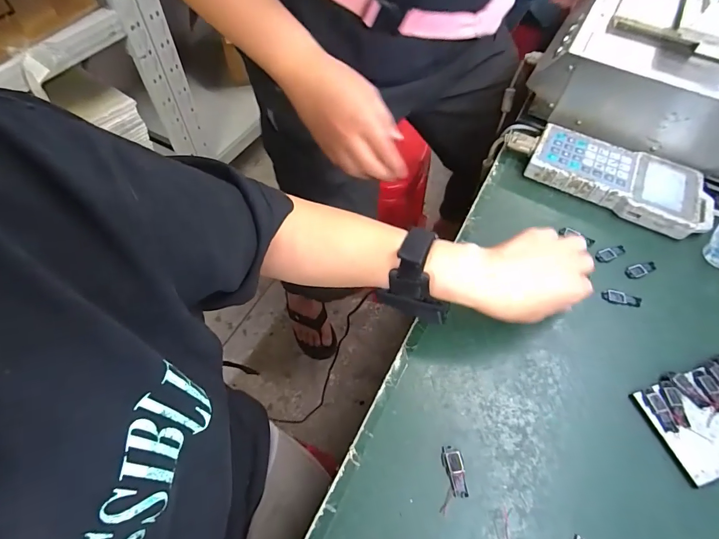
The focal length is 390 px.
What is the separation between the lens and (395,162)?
47.0 centimetres

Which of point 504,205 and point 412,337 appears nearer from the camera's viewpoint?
point 412,337

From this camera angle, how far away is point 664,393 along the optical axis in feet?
1.197

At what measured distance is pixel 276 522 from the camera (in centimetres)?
43.1

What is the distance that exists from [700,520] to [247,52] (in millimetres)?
613

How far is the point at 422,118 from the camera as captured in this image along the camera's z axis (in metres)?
0.762

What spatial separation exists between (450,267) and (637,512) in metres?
0.252

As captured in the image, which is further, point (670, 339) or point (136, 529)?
point (670, 339)

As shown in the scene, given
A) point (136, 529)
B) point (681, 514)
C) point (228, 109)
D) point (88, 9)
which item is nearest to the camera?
point (136, 529)

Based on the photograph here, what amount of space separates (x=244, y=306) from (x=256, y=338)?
0.108 meters

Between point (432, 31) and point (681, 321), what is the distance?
0.452 metres

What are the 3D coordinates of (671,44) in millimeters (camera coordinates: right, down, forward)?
(407, -294, 498)

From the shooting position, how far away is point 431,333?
1.299 feet

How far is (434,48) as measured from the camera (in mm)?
541

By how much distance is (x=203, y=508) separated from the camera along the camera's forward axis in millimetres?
304

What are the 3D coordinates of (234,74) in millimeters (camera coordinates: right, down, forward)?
(-474, -742, 1442)

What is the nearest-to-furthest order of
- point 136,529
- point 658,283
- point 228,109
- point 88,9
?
point 136,529 → point 658,283 → point 88,9 → point 228,109

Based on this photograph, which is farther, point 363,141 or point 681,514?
point 363,141

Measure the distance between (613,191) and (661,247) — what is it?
87 millimetres

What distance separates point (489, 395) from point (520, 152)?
1.119 ft

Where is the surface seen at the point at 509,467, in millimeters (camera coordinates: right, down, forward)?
(130, 171, 339)

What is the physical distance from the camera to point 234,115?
4.090 feet

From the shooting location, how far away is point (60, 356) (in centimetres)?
17.4
